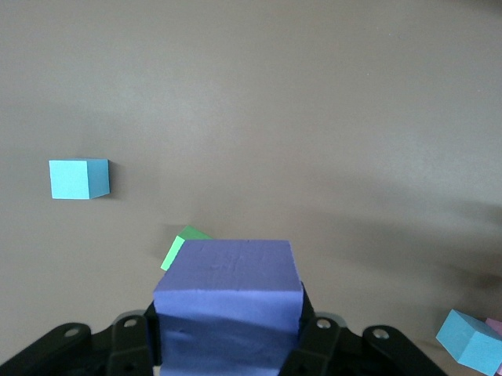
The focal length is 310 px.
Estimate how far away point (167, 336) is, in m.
0.12
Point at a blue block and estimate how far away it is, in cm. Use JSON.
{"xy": [229, 295], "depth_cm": 11.3}
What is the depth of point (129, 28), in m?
0.47
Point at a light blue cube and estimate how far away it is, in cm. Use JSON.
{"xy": [77, 179], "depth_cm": 45.6}
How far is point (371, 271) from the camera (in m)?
0.51
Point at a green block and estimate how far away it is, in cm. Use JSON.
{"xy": [194, 233], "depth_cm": 50.1}
